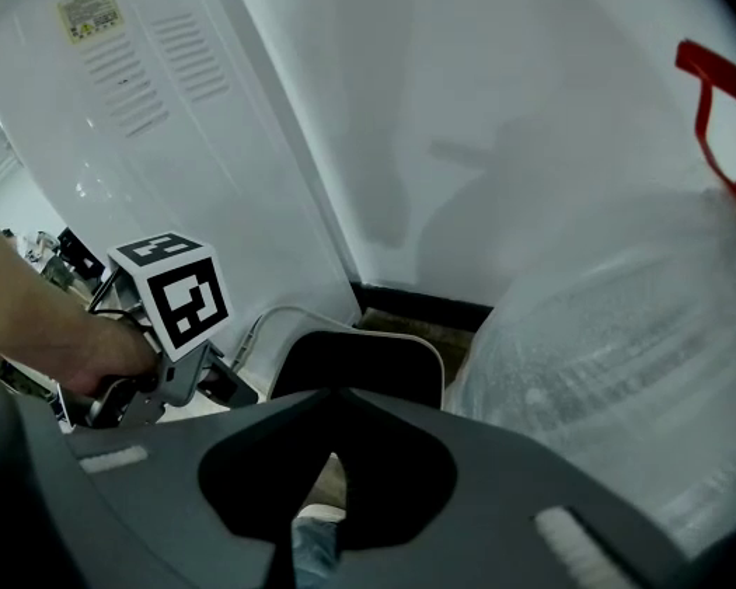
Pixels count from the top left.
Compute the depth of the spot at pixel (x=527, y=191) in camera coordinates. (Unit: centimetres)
Maybe 20.9cm.

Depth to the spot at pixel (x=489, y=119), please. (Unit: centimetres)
Roughly 16.9cm from the viewpoint.

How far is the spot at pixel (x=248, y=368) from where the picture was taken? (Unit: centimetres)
Its depth is about 28.4cm.

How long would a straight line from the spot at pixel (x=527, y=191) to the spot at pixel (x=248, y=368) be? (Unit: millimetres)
The distance is about 446mm.

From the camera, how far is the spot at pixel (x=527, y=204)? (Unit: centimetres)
About 22.0cm from the camera.

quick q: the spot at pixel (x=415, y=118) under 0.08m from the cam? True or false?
false

